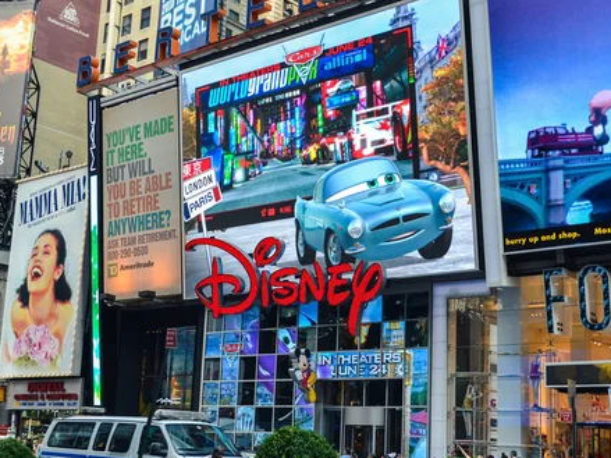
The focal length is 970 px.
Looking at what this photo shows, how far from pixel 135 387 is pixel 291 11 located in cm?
4255

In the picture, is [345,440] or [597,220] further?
[345,440]

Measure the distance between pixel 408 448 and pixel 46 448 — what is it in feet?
42.6

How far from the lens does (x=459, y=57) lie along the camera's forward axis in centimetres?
3149

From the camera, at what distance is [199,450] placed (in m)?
22.0

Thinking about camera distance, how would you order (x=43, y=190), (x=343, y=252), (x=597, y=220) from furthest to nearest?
(x=43, y=190)
(x=343, y=252)
(x=597, y=220)

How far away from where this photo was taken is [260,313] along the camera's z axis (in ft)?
127

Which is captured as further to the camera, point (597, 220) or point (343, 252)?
point (343, 252)

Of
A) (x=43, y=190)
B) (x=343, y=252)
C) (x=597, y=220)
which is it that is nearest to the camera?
(x=597, y=220)

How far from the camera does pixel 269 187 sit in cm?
3659

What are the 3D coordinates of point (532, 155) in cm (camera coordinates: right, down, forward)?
(702, -228, 2964)

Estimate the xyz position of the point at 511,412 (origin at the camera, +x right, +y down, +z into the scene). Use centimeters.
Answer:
(656, 585, 3052)

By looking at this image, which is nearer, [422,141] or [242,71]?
[422,141]

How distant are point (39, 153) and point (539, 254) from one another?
1739 inches

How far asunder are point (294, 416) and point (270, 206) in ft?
26.0

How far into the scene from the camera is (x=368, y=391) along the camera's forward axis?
35228 millimetres

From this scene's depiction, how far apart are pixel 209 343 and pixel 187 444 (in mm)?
18222

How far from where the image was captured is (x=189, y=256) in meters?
39.7

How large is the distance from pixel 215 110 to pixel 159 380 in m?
14.0

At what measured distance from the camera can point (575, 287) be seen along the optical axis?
30.1 metres

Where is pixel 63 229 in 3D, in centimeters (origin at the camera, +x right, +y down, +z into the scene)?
(-1127, 0, 4548)

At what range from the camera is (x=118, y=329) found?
150 feet

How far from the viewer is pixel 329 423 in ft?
118
